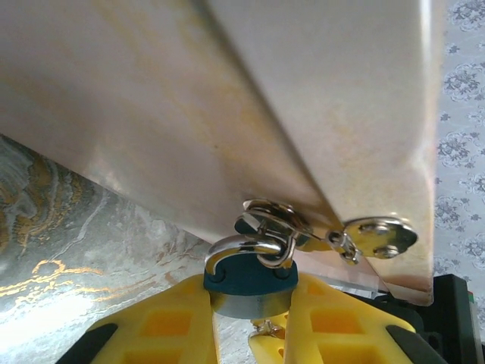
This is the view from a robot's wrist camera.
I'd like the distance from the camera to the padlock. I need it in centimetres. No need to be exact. 8
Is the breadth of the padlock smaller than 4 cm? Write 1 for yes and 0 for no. 1
